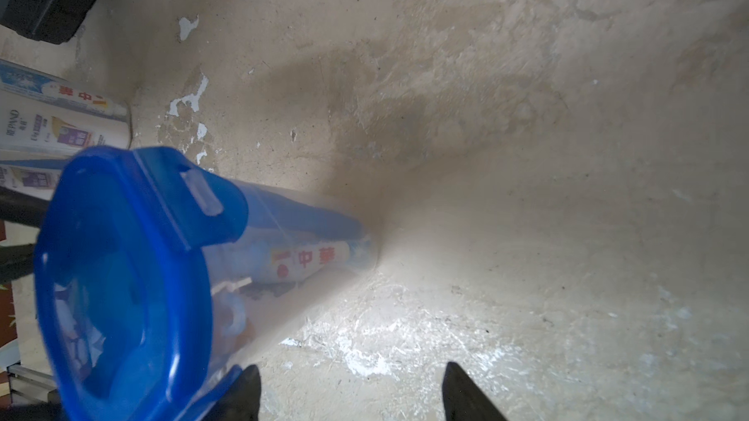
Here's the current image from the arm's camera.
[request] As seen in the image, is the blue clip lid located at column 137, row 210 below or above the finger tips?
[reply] Above.
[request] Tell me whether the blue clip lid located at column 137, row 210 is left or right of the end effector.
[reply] Left.
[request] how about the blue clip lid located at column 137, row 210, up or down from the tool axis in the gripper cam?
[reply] Up.
